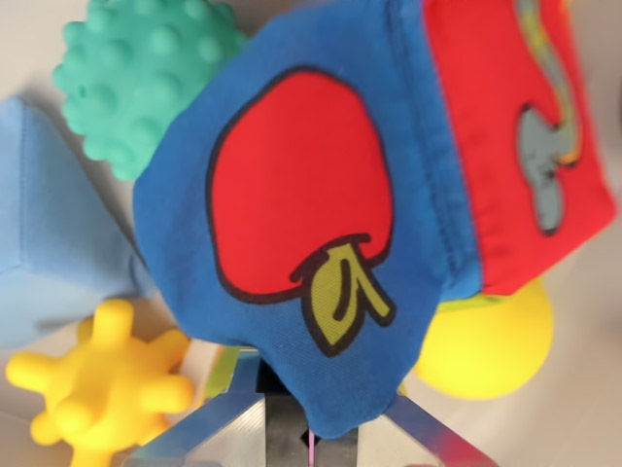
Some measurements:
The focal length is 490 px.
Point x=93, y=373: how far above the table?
4.5 cm
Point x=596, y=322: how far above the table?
0.0 cm
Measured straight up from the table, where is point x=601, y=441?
2.8 cm
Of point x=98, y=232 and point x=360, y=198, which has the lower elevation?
point x=98, y=232
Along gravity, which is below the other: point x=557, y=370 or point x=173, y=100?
point x=557, y=370
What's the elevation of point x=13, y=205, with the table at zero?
4.2 cm
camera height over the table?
21.4 cm
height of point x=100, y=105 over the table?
6.4 cm
